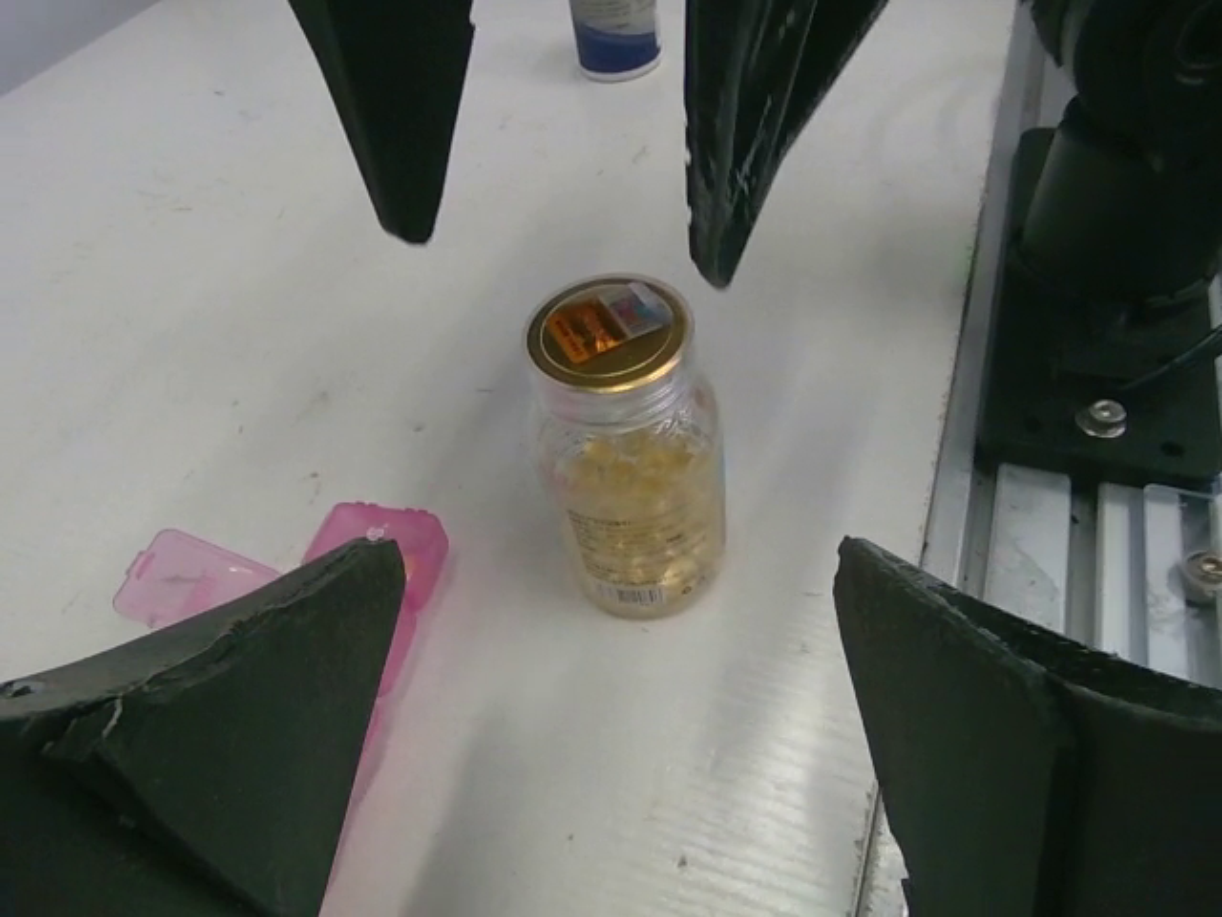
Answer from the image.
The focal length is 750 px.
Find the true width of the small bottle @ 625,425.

4.6 cm

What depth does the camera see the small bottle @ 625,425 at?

16.7 cm

